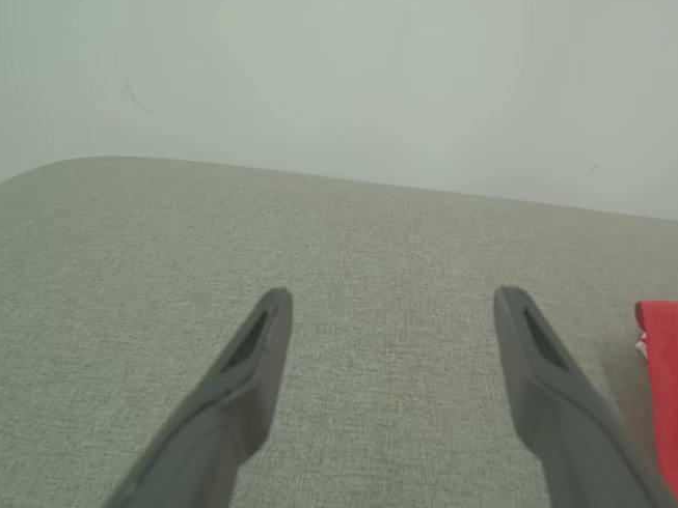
Query: Which is nearer to the camera, would you say: the spot at (180,56) or the spot at (604,440)?
Result: The spot at (604,440)
Query: Where along the depth axis is the spot at (355,334), counting from the camera? A rough figure will do.
Result: About 27 cm
Query: What's the camera depth reading for the spot at (406,331)? A rough figure will do.
Result: About 27 cm
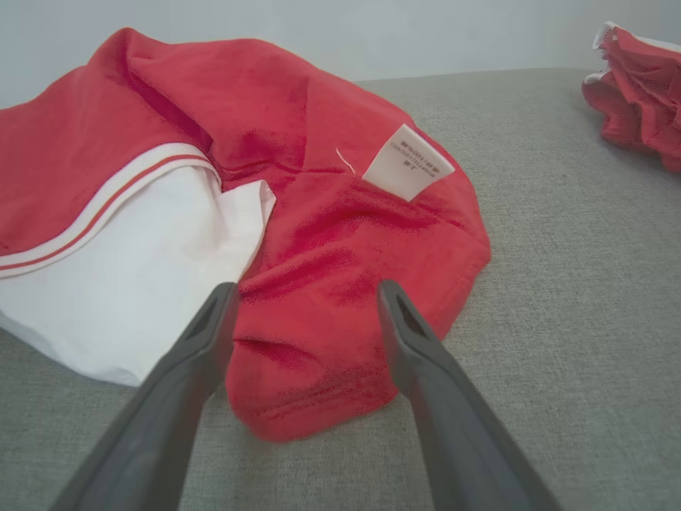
Query: Which is nearer to the camera, would you say: the spot at (277,290) or the spot at (426,387)?
Result: The spot at (426,387)
Query: Where along the depth axis is the spot at (584,25), counting from the camera? A rough figure will do.
Result: About 51 cm
Query: What's the camera depth reading for the spot at (469,143)? A rough figure will do.
Result: About 26 cm
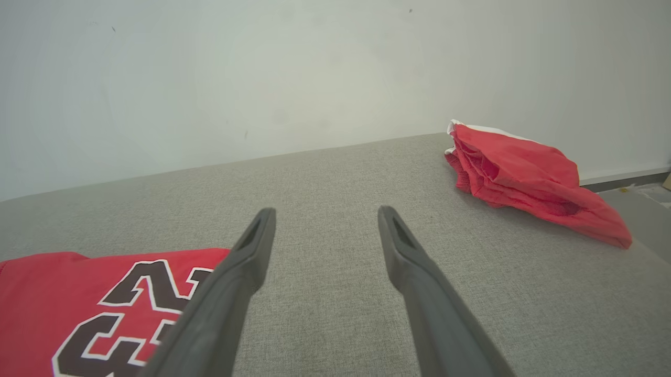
Query: Which is nearer to the camera, would you say: the spot at (165,268) or the spot at (539,199)?
Result: The spot at (165,268)
Query: Where along the depth axis is the spot at (543,101), counting from the camera? A rough figure will do.
Result: About 61 cm
Query: What's the camera depth reading for the spot at (171,65)? A rough figure will do.
Result: About 50 cm
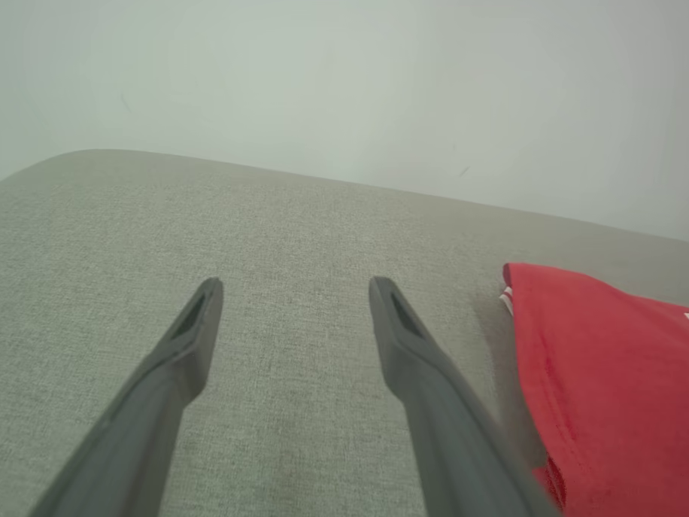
Query: Which is nearer to the camera, would you say: the spot at (198,210) or the spot at (327,425)?
Result: The spot at (327,425)
Query: Where along the depth axis is the spot at (134,304), counting from the camera? A rough figure will do.
Result: About 21 cm
Query: What's the camera depth reading for the spot at (292,187)? A rough figure will do.
Result: About 41 cm
